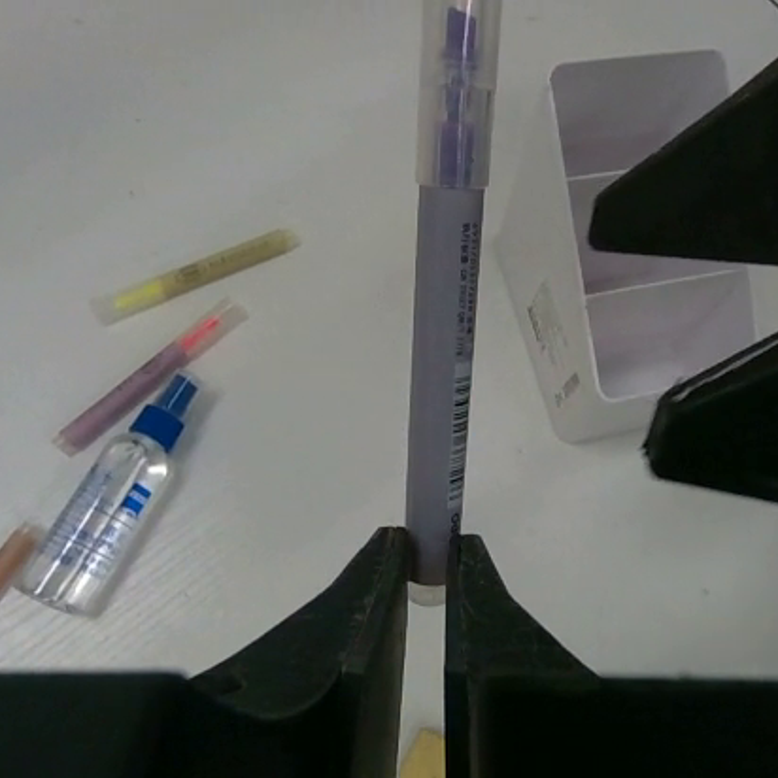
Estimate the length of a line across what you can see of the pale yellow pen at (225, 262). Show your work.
True size: about 11.9 cm
Opposite edges: (97, 314), (295, 235)
Size in the image = sqrt((295 - 97)^2 + (314 - 235)^2) = 213 px
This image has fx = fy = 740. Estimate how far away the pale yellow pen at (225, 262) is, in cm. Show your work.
Depth = focal length * true size / size in the image = 740 * 11.9 / 213 = 41.3 cm
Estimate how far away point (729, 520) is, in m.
0.427
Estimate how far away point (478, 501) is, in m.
0.406
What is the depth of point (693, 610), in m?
0.408
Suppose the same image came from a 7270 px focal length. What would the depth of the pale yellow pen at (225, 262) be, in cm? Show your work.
Depth = focal length * true size / size in the image = 7270 * 11.9 / 213 = 406.2 cm
